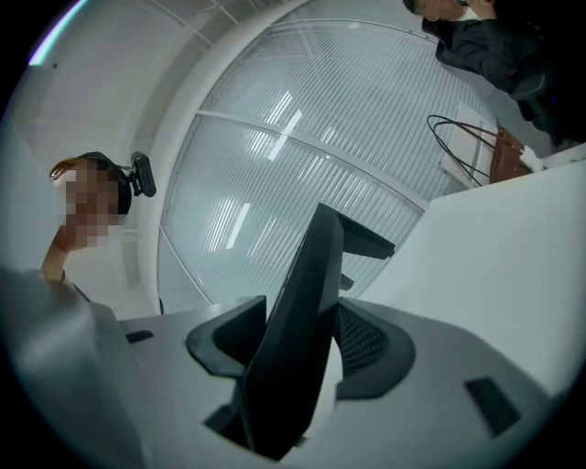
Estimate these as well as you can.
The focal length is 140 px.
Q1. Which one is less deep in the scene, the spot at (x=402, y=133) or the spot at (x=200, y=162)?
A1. spot at (x=402, y=133)

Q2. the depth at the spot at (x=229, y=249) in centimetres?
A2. 67.9

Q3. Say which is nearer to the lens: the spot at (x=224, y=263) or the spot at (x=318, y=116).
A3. spot at (x=318, y=116)

